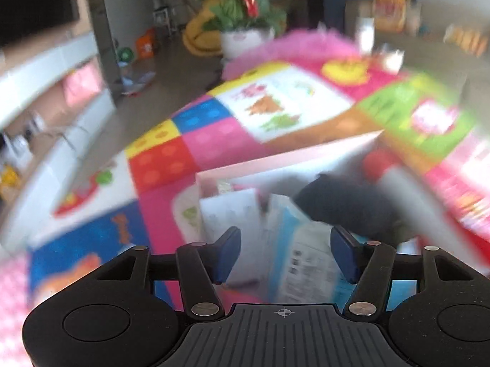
The real-world width of the red cap at (378, 161) is close to 37 millimetres.
